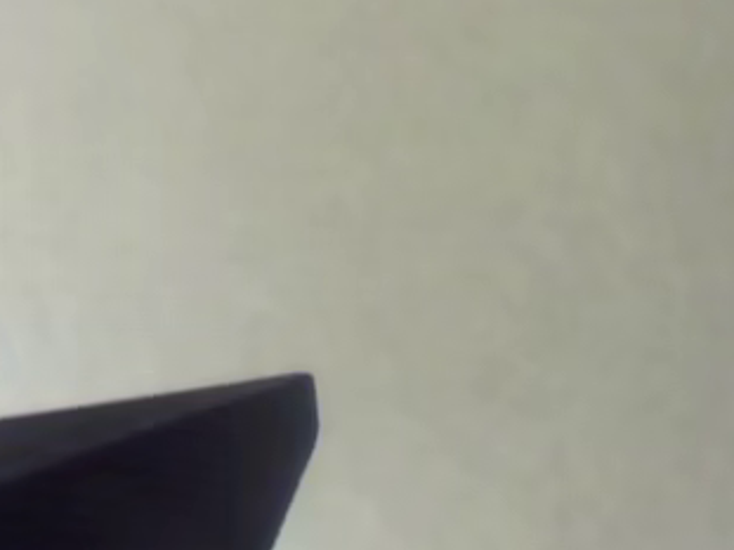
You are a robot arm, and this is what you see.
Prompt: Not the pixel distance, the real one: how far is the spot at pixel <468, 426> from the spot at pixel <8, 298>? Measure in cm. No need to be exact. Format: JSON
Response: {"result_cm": 13}

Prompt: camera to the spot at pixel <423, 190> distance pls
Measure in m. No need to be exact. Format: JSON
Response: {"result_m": 0.23}

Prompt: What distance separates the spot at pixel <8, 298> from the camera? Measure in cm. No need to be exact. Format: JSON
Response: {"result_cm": 21}

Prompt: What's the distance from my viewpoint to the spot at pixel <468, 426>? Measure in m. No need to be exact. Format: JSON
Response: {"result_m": 0.22}

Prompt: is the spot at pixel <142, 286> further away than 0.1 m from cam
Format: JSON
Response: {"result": true}

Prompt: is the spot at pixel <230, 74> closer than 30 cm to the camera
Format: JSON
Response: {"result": true}

